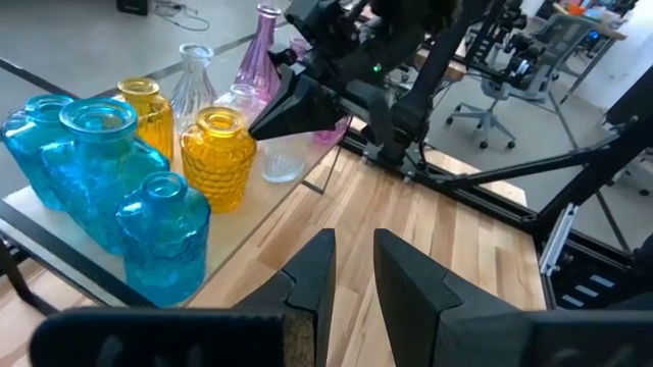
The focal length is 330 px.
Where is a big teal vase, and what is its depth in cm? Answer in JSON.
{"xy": [98, 164], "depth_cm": 22.8}
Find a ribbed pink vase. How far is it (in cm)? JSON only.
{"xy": [257, 75], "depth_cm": 48.6}
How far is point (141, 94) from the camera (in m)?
0.310
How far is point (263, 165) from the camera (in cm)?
40.8
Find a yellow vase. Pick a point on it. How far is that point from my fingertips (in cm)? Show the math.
Where the fingertips would meet: at (359, 244), depth ≈ 11.0 cm
Yellow vase: at (218, 146), depth ≈ 30.4 cm
Forward = object depth − fingertip depth = 30.4 − 11.0 = 19.4 cm
Right of the fingertips ≈ -11.1 cm
Down from the fingertips ≈ -5.6 cm
Distance = √(forward² + right² + down²) = √(19.4² + (-11.1)² + (-5.6)²) = 23.0 cm
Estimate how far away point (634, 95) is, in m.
3.619
